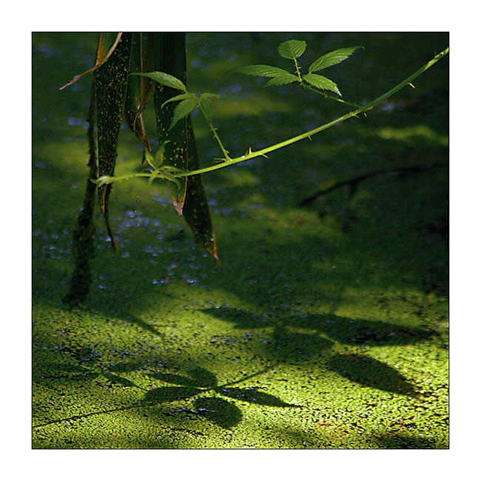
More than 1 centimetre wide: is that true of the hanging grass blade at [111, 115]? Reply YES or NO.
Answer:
YES
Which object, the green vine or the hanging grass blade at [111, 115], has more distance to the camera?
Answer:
the hanging grass blade
